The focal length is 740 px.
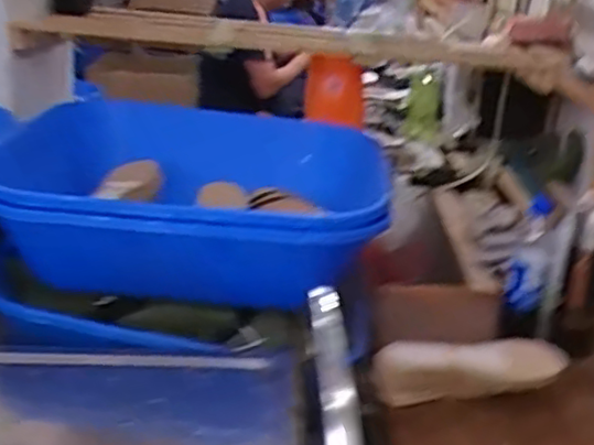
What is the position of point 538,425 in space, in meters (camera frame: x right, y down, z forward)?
(0.308, 0.260, 0.936)

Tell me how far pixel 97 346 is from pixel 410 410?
16.93 inches

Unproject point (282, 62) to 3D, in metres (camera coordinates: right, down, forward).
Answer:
(-0.052, -0.590, 2.742)

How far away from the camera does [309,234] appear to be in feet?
3.26

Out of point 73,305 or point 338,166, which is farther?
point 338,166

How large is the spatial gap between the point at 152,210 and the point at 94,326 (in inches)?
7.62

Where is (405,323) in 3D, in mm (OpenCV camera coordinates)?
(179, 167, 1224)

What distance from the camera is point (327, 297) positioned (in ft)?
2.69

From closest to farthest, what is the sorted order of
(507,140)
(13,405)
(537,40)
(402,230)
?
(13,405)
(537,40)
(402,230)
(507,140)

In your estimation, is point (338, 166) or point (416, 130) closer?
point (338, 166)

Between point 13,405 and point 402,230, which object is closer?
point 13,405

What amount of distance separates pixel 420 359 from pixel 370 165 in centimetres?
55.7

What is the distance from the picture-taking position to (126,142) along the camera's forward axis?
148.1 cm

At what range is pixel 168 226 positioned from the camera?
3.292ft

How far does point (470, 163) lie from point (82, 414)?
1378 millimetres

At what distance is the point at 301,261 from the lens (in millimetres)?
1034

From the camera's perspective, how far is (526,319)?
113.5cm

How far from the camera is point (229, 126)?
1468mm

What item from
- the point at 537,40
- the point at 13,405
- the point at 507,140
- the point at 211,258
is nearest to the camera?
the point at 13,405

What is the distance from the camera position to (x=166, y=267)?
105.9cm

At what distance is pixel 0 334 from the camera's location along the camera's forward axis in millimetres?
1056

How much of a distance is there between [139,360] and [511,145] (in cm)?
162.0

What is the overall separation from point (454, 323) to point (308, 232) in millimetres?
346
